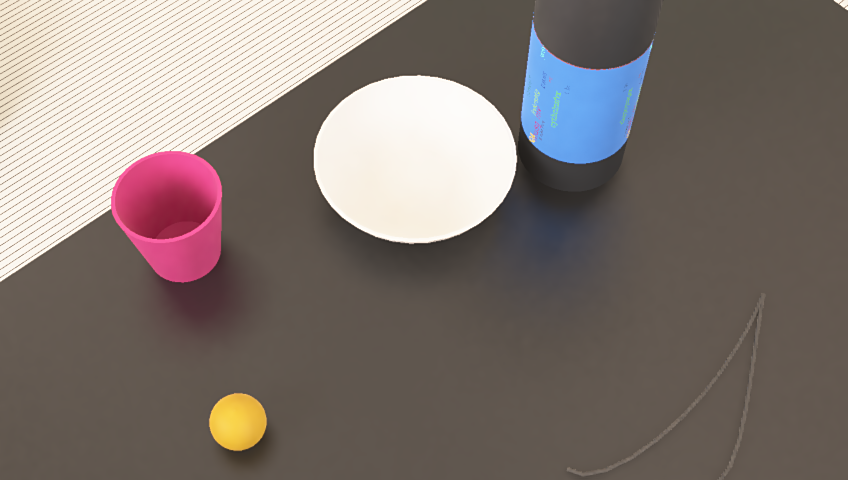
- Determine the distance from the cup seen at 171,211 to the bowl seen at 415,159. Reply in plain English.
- 0.201 m or so.
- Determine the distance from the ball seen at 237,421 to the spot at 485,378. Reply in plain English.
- 0.185 m or so.
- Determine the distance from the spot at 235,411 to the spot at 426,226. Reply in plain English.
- 0.219 m or so.
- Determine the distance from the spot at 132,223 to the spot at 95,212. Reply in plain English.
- 1.100 m or so.
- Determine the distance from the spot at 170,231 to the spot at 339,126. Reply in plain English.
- 0.159 m or so.
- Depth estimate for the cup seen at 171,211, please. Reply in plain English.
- Depth: 0.921 m.
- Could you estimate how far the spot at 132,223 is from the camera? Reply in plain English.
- Depth: 0.883 m.
